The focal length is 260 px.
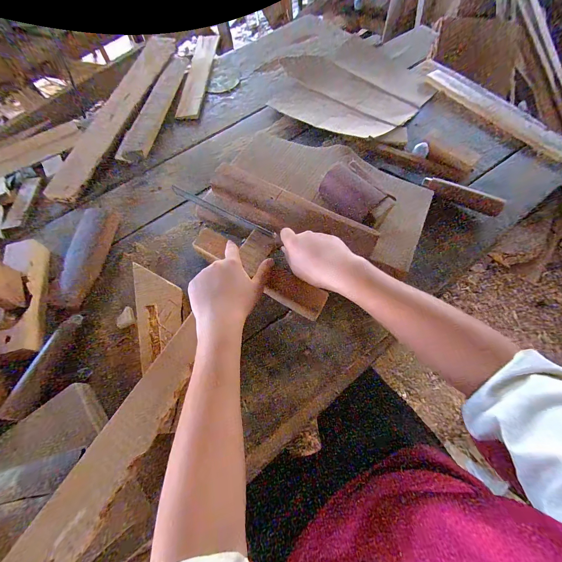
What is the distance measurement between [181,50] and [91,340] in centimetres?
81.0

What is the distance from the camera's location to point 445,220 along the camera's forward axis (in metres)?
0.499

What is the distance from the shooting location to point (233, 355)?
0.964ft

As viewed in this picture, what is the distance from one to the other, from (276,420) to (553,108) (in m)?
1.846

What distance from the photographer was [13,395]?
1.050ft

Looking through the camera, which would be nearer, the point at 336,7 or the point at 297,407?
the point at 297,407

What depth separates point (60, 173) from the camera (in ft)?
1.720

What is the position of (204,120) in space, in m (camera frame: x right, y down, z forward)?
(-0.177, -0.371, 0.609)

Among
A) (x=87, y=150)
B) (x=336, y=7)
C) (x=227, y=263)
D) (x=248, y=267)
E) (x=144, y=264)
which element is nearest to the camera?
(x=227, y=263)

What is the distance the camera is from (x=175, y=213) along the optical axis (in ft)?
1.608

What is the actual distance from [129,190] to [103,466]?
45.3 cm

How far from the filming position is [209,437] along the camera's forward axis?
25.4cm

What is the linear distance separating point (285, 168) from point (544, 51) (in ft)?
5.591

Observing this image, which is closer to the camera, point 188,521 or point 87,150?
point 188,521

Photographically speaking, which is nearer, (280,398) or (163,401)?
(163,401)

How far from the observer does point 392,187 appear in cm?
46.1

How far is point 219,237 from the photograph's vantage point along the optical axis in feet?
1.368

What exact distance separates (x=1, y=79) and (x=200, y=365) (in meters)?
1.224

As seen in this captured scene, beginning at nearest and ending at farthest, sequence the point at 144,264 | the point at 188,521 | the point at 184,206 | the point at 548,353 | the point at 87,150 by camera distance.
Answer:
the point at 188,521
the point at 144,264
the point at 184,206
the point at 87,150
the point at 548,353

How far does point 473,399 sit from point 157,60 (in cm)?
98.8

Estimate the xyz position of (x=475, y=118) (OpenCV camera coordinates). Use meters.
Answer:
(0.430, -0.360, 0.583)

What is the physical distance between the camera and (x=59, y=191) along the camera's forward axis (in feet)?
1.634

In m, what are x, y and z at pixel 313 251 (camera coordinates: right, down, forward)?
(0.042, -0.037, 0.333)
